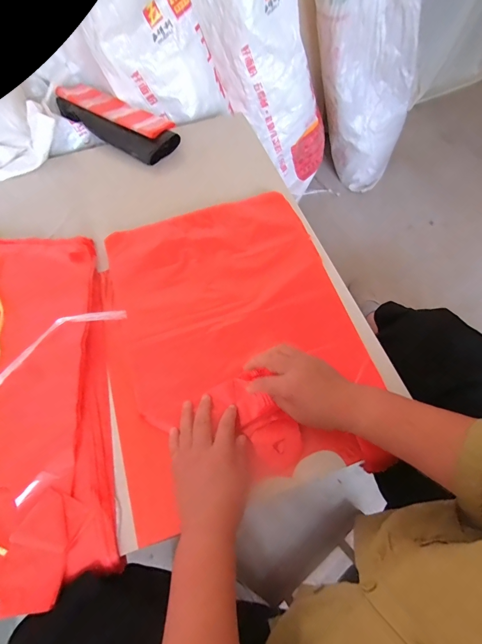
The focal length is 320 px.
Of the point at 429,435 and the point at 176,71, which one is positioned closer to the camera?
the point at 429,435

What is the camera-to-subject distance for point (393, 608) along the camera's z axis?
26.6cm

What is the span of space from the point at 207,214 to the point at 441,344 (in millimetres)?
467

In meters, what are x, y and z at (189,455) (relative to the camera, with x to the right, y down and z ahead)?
(-0.064, 0.166, 0.406)

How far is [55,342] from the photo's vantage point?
487 mm

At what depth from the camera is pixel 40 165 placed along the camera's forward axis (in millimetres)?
697

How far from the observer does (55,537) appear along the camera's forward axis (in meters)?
0.388

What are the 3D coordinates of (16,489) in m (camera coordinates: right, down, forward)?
(-0.283, 0.212, 0.410)

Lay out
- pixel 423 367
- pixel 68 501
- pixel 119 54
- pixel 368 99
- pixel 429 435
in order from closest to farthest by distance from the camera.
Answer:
pixel 429 435
pixel 68 501
pixel 423 367
pixel 119 54
pixel 368 99

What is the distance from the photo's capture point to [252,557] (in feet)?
2.374

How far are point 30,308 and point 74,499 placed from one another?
303 millimetres

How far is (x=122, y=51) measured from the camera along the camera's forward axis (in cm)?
66.6

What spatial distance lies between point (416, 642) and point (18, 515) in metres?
0.431

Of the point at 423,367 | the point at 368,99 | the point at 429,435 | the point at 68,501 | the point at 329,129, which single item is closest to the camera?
the point at 429,435

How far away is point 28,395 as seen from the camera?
0.456 m

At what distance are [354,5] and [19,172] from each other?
883 millimetres

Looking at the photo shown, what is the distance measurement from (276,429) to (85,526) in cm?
26.4

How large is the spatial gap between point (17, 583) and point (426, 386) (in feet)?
1.990

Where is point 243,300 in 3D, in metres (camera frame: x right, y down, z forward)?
(0.004, -0.036, 0.555)

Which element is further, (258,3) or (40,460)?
(258,3)

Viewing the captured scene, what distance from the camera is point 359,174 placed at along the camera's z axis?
1.183 meters

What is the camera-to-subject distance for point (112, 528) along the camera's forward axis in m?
0.404

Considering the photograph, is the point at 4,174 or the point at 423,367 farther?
the point at 4,174
